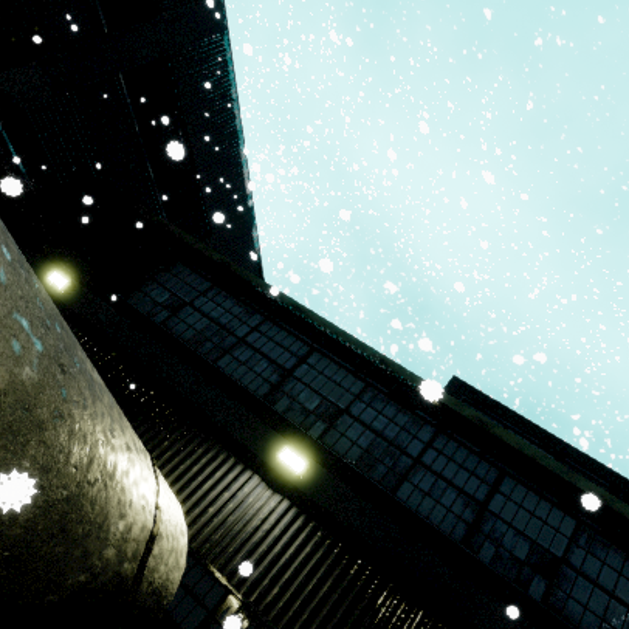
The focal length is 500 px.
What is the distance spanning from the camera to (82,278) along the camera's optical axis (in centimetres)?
1039

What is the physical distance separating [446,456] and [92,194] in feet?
32.6

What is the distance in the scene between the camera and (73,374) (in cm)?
306

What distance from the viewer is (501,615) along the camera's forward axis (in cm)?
606

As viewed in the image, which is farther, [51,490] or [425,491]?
[425,491]

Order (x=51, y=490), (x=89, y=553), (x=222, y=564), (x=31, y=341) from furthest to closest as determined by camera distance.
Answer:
1. (x=222, y=564)
2. (x=89, y=553)
3. (x=51, y=490)
4. (x=31, y=341)

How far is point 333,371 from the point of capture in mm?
8867

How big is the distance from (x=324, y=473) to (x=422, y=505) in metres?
1.54

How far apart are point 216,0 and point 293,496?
15590 millimetres

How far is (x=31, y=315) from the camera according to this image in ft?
8.74

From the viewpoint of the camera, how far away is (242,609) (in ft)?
21.1

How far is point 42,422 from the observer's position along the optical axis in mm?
2730

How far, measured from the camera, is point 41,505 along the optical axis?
2857 mm

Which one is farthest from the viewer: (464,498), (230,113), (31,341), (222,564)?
(230,113)

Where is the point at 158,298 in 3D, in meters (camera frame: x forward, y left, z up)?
(10.17, 3.00, 0.29)

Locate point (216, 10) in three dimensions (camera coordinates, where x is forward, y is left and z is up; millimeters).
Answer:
(16348, 2978, 9559)

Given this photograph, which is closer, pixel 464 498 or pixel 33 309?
pixel 33 309

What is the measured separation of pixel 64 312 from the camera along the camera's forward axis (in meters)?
9.79

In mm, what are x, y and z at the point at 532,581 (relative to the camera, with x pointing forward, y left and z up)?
(6421, -3009, -3681)

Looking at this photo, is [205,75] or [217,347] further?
[205,75]

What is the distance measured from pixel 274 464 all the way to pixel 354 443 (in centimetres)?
129

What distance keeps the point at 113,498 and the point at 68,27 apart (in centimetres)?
1416

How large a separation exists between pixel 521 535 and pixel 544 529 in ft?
1.24
